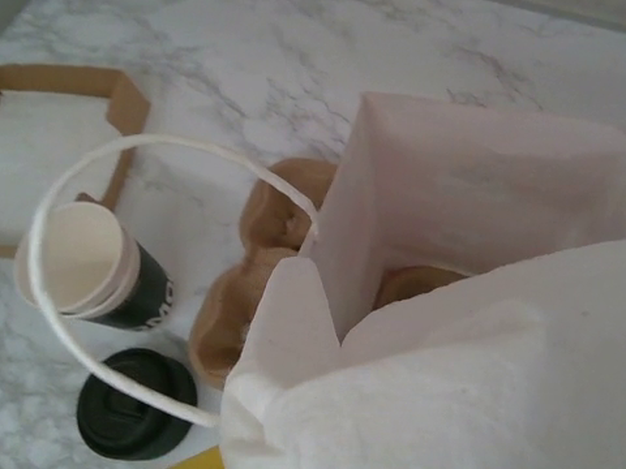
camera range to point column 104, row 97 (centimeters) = 60
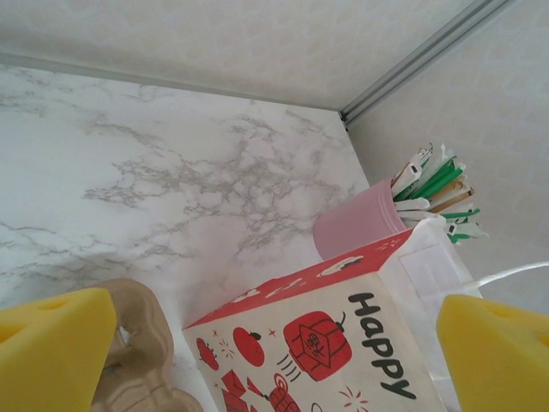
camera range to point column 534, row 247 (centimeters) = 58
